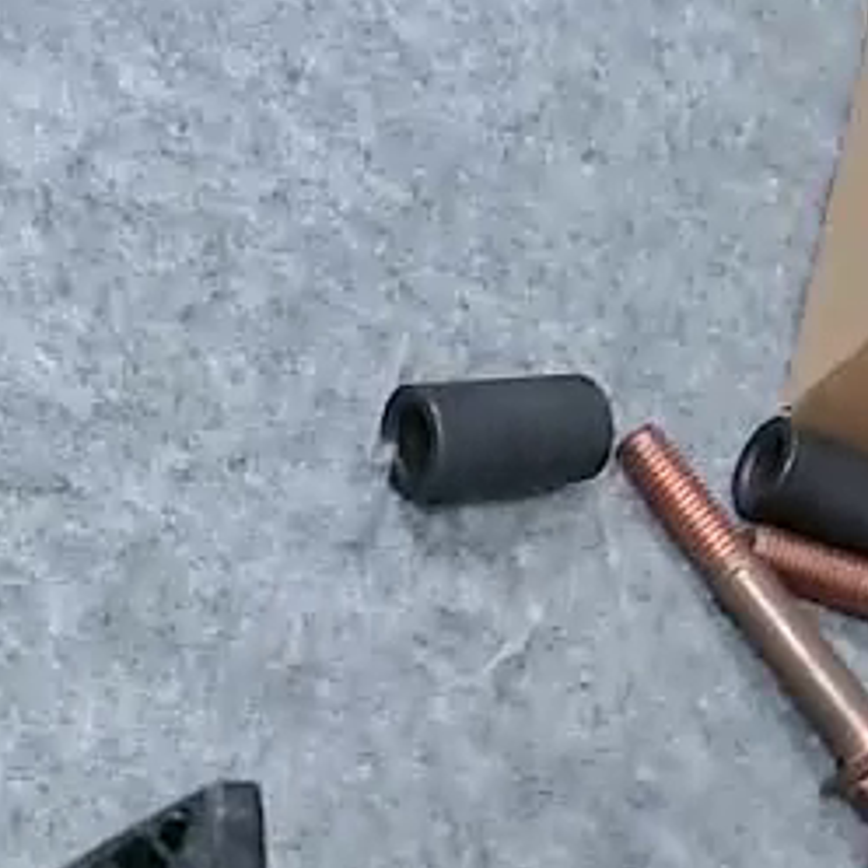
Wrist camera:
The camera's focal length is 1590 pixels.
Longest side of the sleeve @ x=502, y=432 — how long? A rough figure will do.
0.04 m.
Teleop here, how wide is the sleeve @ x=502, y=432 so I can set the jaws? A rough figure will do.
0.02 m.
What distance is there between the sleeve @ x=502, y=432 and the bolt @ x=775, y=624? A rough figure will do.
0.06 m.
